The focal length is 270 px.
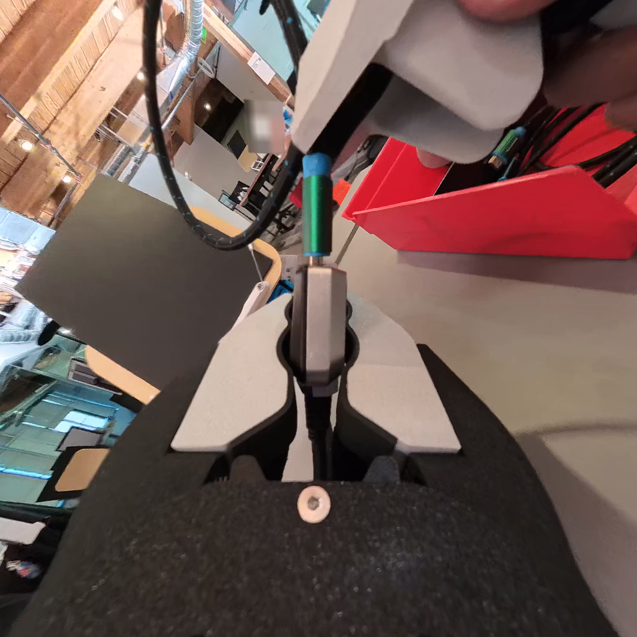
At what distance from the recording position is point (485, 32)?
6.7 cm

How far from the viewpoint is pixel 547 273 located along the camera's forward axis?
223 millimetres

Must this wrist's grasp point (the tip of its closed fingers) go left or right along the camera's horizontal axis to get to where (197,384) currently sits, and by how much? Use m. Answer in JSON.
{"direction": "left", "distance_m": 0.034}

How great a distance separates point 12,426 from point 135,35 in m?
6.898

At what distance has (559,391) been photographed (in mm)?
180

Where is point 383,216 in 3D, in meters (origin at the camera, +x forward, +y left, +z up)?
(0.309, -0.075, 0.117)

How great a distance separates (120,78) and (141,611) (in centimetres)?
620.8

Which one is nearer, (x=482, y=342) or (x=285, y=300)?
(x=285, y=300)

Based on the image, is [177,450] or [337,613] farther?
[177,450]

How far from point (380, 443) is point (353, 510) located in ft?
0.064

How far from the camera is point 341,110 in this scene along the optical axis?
8.0 centimetres

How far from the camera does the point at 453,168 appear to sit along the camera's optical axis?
0.269 meters

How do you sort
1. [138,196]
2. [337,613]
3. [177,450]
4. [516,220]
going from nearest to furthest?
1. [337,613]
2. [177,450]
3. [516,220]
4. [138,196]

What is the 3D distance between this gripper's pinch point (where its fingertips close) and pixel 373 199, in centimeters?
30.5

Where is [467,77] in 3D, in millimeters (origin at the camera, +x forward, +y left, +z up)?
(71, -40, 64)

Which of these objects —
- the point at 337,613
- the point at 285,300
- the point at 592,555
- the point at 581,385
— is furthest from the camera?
the point at 581,385

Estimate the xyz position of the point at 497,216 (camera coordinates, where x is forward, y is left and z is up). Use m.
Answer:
(0.206, -0.138, 0.078)

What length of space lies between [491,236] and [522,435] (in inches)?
6.44

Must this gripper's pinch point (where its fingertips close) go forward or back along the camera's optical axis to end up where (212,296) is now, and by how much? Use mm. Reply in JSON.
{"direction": "forward", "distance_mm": 318}

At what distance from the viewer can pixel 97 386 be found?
5.418ft

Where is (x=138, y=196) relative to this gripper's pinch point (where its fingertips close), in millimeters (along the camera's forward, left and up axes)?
(368, 343, 224)

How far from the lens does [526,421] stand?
0.611ft

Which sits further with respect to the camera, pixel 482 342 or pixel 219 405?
pixel 482 342

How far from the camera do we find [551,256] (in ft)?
0.747

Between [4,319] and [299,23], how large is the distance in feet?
21.415

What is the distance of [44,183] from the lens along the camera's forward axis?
3858 millimetres
